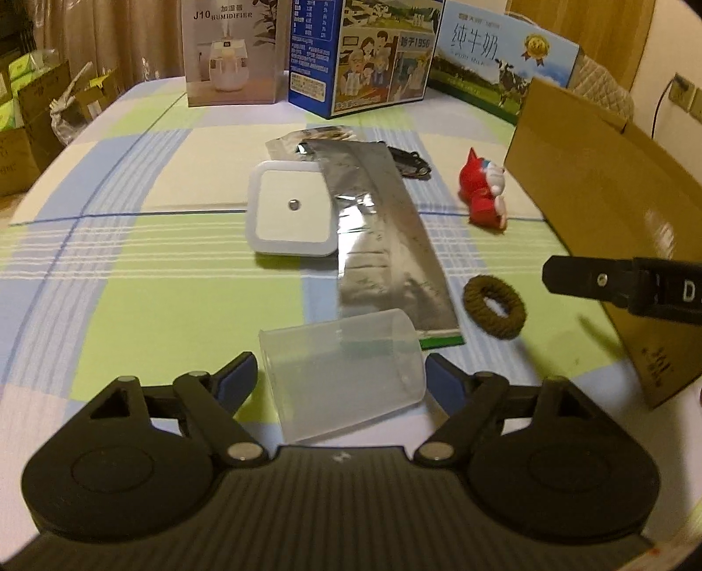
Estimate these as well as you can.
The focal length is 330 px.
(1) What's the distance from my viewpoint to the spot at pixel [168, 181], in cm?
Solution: 27.9 cm
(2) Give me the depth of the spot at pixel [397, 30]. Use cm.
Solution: 35.2 cm
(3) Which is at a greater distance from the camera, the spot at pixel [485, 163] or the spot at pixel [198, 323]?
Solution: The spot at pixel [485, 163]
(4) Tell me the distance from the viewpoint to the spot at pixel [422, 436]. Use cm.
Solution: 15.3 cm
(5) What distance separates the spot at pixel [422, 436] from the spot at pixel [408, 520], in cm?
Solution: 12.2 cm
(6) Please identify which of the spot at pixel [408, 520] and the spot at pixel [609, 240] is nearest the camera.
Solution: The spot at pixel [408, 520]
